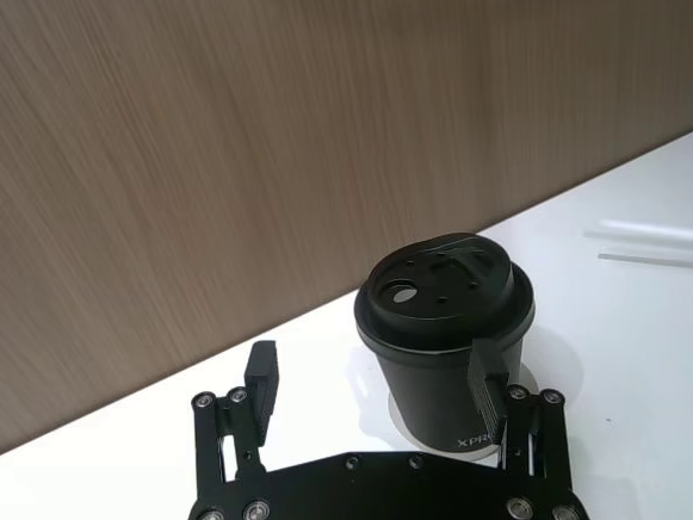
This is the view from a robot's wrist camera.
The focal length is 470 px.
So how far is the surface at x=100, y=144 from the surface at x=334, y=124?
0.163 metres
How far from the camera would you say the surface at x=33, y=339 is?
0.331 metres
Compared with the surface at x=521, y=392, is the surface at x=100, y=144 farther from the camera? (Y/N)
Y
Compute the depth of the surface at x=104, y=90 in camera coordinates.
0.291 metres
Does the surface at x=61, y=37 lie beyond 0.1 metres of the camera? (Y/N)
Y
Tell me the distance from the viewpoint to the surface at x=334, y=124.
0.363 metres
